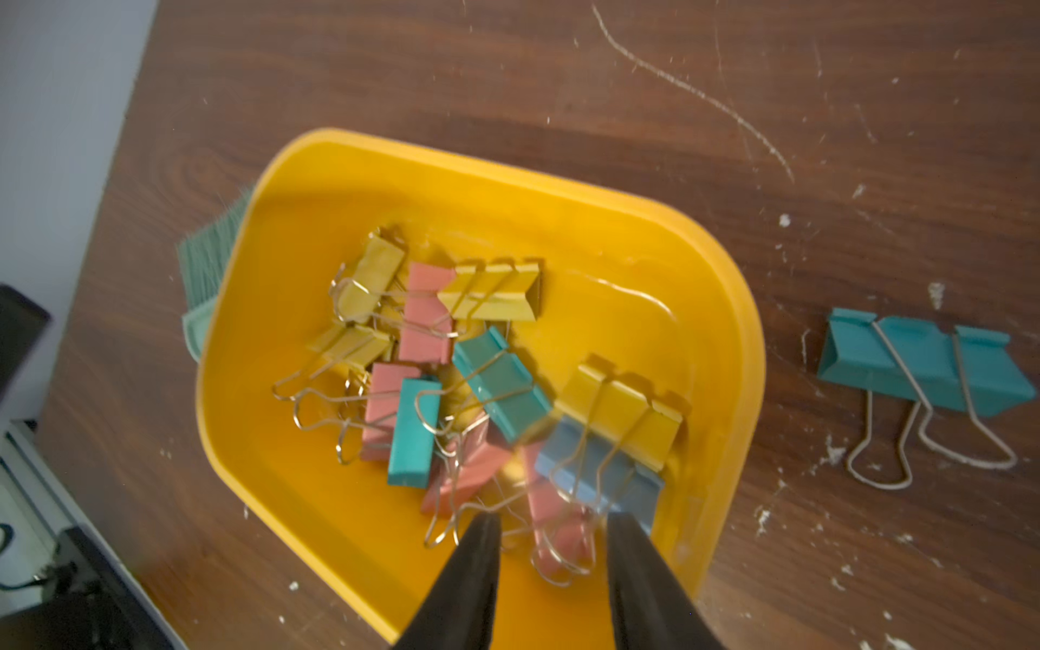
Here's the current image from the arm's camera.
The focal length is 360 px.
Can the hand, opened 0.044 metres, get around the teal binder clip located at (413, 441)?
Yes
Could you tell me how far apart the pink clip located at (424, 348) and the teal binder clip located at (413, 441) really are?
In the real scene, the pink clip located at (424, 348) and the teal binder clip located at (413, 441) are separated by 4.7 centimetres, point to point.
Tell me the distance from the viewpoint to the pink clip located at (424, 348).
Along the camera's viewing axis, the pink clip located at (424, 348) is 20.5 centimetres out.
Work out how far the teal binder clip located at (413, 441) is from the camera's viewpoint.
From where the picture was taken, the teal binder clip located at (413, 441) is about 18.9 centimetres away.
